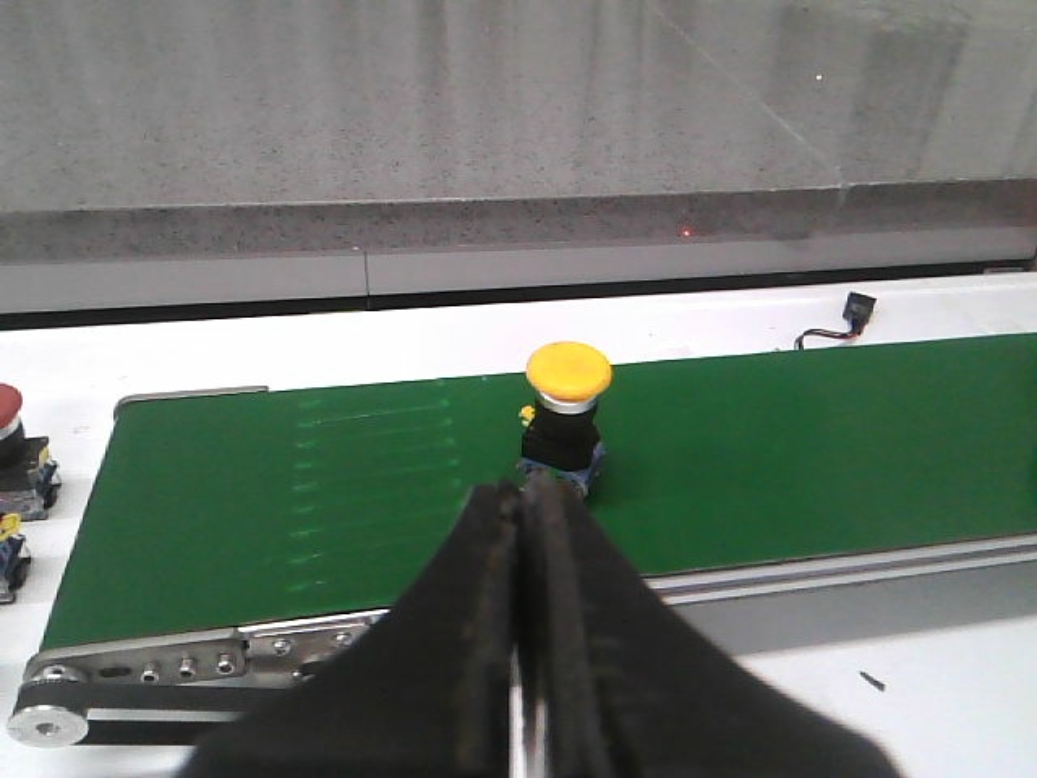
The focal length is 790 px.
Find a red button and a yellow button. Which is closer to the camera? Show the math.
Red button: at (8, 396), depth ≈ 42.0 cm
Yellow button: at (571, 371), depth ≈ 35.0 cm
Comparison: 35.0 < 42.0
Answer: yellow button
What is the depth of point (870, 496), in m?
0.393
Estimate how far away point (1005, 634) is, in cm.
41.5
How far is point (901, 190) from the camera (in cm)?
63.4
